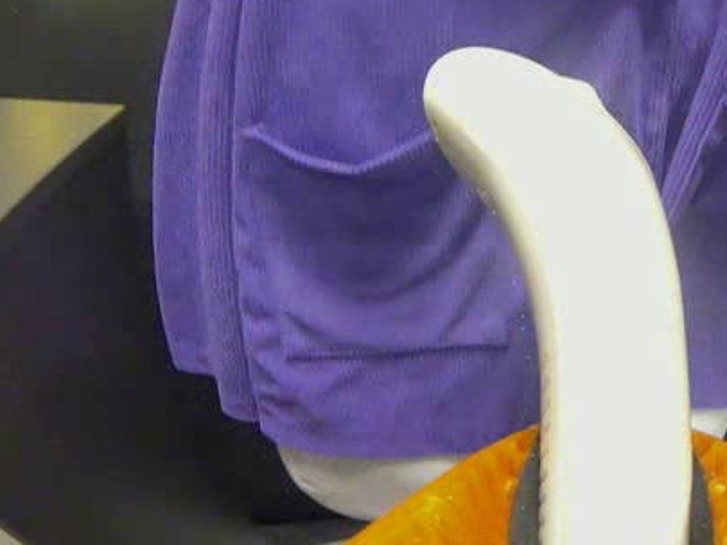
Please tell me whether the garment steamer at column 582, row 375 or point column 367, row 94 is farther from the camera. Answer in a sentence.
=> Point column 367, row 94 is the farther one.
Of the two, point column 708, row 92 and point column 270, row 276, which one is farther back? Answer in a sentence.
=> Point column 270, row 276 is the farther one.
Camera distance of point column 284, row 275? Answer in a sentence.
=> It's roughly 33.5 centimeters from the lens.
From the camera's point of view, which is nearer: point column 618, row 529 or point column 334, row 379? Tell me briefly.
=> Point column 618, row 529.
